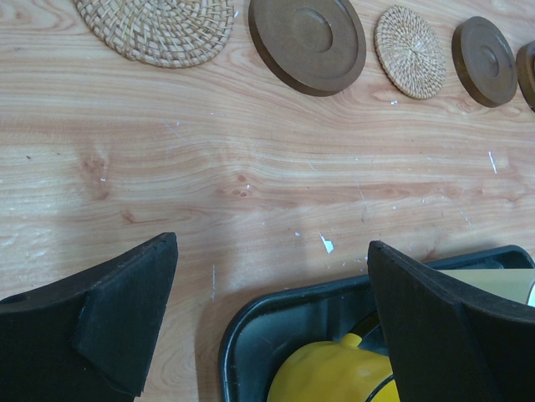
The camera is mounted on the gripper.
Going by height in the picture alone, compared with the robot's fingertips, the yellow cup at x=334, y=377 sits lower.
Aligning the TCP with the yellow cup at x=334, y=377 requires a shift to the right.
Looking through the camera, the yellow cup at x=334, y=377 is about 6.9 in away.
